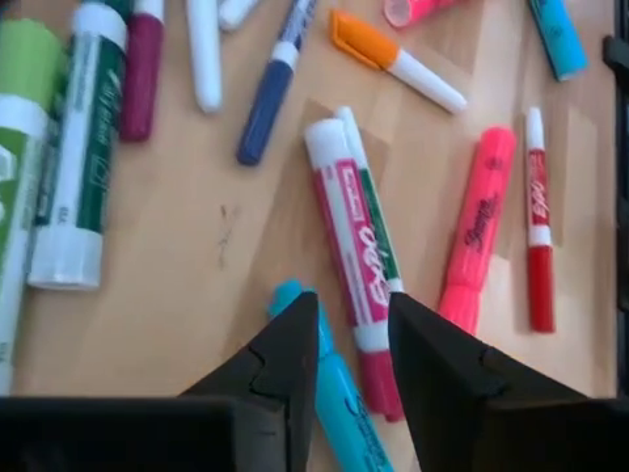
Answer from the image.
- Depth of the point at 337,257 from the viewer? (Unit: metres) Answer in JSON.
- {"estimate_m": 0.169}
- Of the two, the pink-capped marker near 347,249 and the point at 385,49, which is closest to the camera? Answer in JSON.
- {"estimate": "pink-capped marker near 347,249"}
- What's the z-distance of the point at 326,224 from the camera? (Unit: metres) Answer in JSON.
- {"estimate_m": 0.172}
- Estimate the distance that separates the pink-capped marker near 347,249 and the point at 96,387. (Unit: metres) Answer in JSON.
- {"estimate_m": 0.097}
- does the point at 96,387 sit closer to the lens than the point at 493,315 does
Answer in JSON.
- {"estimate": true}
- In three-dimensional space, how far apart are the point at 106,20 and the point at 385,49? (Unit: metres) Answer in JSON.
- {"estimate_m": 0.121}
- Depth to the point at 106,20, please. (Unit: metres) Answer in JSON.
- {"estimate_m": 0.141}
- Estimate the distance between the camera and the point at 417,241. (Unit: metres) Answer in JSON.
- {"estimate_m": 0.201}
